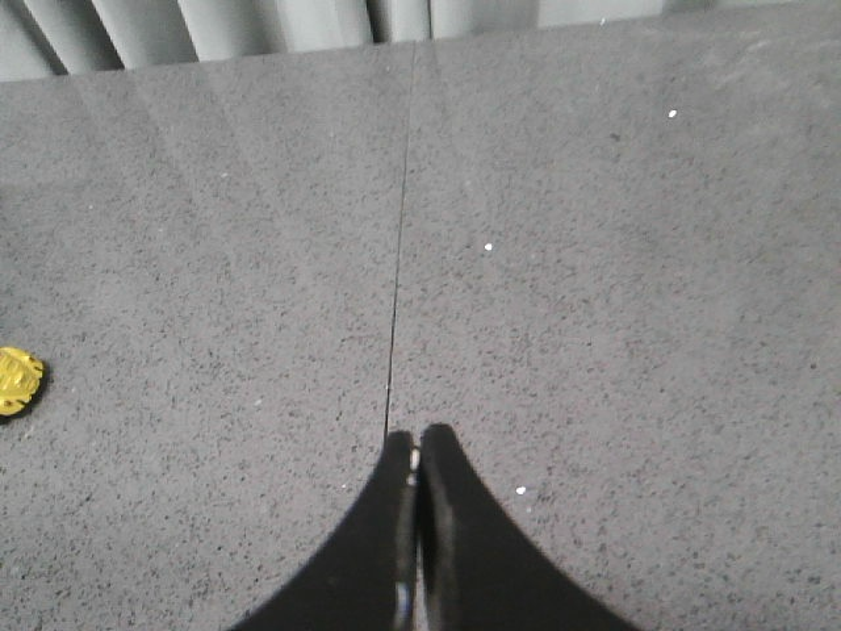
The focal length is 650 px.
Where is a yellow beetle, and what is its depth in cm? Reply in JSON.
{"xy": [21, 371], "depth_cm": 40.3}
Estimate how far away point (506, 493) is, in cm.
33.2
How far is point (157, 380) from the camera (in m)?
0.41
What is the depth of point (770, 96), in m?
0.52
